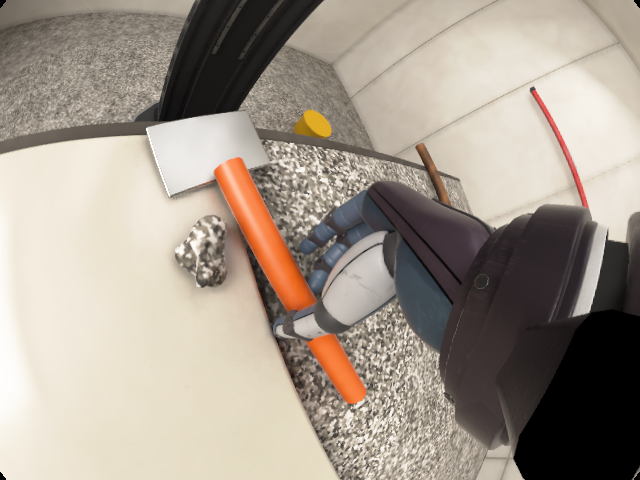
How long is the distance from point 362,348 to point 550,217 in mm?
192

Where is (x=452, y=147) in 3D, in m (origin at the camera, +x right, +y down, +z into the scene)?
(1.032, -0.720, 1.560)

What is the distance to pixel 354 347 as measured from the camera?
0.189 meters

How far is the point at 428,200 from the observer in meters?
0.083

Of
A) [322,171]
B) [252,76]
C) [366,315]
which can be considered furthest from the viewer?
[252,76]

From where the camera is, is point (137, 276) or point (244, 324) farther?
point (244, 324)

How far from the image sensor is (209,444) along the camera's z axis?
3.28 inches

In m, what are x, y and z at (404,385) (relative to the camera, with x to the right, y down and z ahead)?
(0.093, 0.160, 0.217)

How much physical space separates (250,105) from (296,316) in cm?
147.6

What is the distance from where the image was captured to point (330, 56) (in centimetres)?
205.8

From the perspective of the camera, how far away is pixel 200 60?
438 mm

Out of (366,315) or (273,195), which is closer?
(366,315)

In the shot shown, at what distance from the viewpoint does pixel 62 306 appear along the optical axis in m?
0.060

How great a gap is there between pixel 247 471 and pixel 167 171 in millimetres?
181

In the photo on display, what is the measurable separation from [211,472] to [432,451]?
1.046 ft

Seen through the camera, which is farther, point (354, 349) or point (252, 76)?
point (252, 76)

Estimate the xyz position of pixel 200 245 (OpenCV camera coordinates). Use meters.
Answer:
(-0.057, 0.003, 0.104)

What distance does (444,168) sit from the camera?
1.645 metres

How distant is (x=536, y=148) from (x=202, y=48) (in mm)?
1929

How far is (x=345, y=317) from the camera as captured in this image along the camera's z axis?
0.087 meters

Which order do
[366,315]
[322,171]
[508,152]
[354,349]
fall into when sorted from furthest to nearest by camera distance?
[508,152], [322,171], [354,349], [366,315]

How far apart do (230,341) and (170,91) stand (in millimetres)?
706

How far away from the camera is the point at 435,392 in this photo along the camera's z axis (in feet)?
0.835
